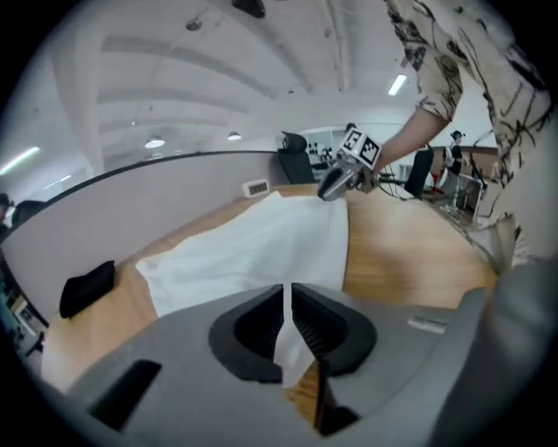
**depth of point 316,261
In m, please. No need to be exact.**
Maybe 0.18 m.

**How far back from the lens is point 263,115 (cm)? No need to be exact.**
The depth is 479 cm.

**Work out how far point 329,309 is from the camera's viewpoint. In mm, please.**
Maybe 64 mm.

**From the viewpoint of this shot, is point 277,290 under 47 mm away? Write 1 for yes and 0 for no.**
0

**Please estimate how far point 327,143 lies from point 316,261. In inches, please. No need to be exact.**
Looks like 267 in.

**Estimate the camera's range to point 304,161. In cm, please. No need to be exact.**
115 cm from the camera.

